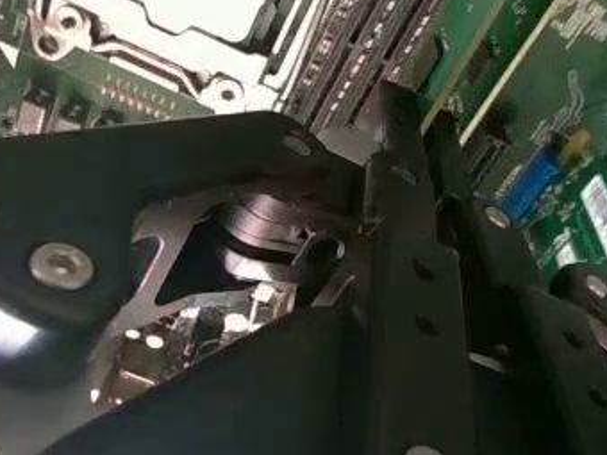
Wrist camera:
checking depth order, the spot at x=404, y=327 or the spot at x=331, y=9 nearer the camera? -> The spot at x=404, y=327.
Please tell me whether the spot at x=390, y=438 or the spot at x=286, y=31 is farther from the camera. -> The spot at x=286, y=31.
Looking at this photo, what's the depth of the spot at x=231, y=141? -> 0.110 metres.
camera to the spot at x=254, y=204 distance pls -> 0.112 metres.
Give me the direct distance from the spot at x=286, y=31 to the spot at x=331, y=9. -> 0.013 metres.
